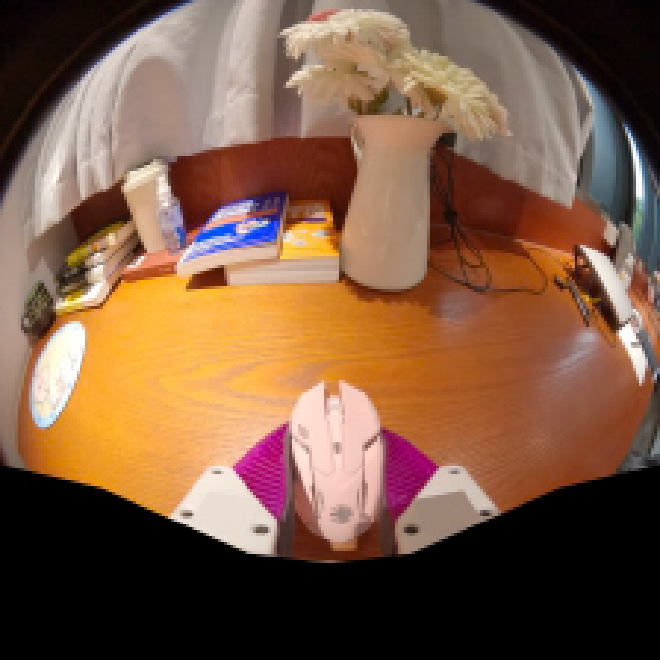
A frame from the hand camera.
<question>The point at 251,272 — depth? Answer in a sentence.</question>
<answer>From where the picture was taken, the point at 251,272 is about 12.4 in away.</answer>
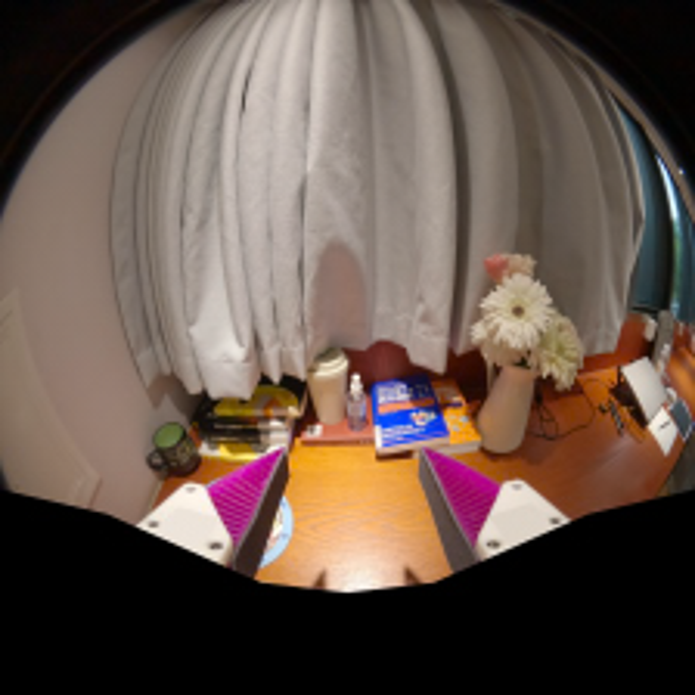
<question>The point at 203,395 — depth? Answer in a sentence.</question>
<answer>From where the picture was taken, the point at 203,395 is about 26.2 in away.</answer>
